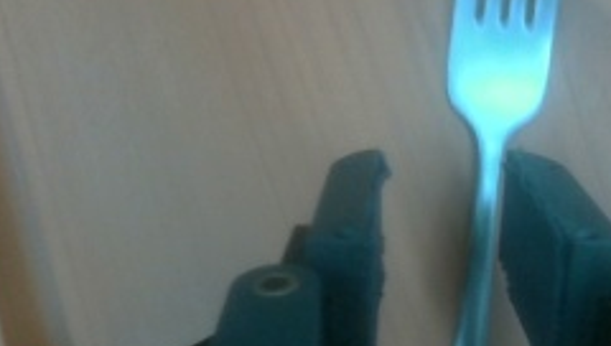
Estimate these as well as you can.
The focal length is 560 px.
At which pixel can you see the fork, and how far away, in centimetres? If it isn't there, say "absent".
(500, 80), 13.0 cm

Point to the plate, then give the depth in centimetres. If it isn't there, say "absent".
absent

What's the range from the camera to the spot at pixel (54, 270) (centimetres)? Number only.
16.1

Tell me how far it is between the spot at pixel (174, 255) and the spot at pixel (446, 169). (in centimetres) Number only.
7.5

